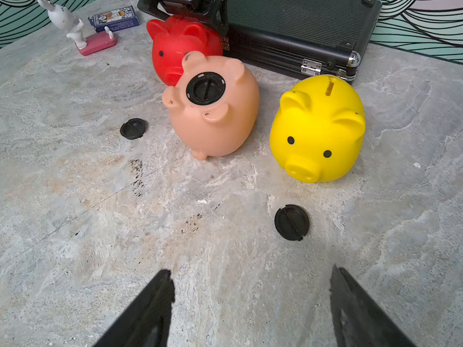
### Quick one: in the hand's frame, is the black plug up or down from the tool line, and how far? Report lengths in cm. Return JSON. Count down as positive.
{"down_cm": -2.1}

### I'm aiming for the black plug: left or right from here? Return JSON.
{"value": "left"}

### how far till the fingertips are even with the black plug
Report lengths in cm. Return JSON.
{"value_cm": 20.3}

